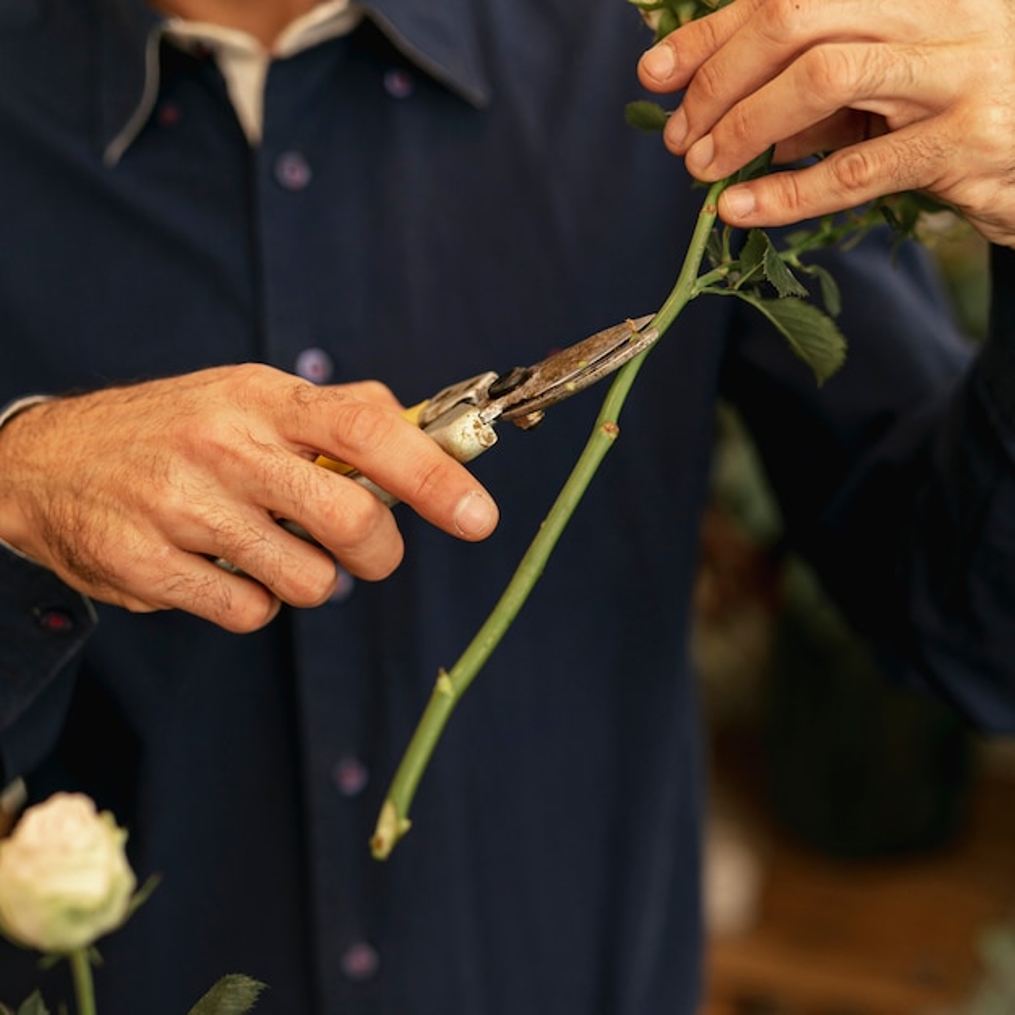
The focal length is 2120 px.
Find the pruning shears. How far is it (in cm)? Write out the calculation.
Position in the image: (505, 399)
Opposite edges: (216, 561), (654, 328)
Span in pixels = √((654 − 216)² + (561 − 328)²) = 496 px
True span ≈ 17.6 cm
Distance = focal length × true span / span in pixels = 2120 × 17.6 / 496 = 75.2 cm
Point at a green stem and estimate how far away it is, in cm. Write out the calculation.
Position in the image: (531, 560)
Opposite edges: (375, 856), (720, 185)
Span in pixels = √((720 − 375)² + (856 − 185)²) = 754 px
True span ≈ 25.9 cm
Distance = focal length × true span / span in pixels = 2120 × 25.9 / 754 = 72.8 cm
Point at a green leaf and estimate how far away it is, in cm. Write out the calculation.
Position in the image: (805, 331)
Opposite edges: (728, 291), (842, 364)
Span in pixels = √((842 − 728)² + (364 − 291)²) = 135 px
True span ≈ 5.1 cm
Distance = focal length × true span / span in pixels = 2120 × 5.1 / 135 = 80.1 cm
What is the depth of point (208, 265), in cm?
105.7
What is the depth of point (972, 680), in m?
1.061
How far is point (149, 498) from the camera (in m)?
0.772
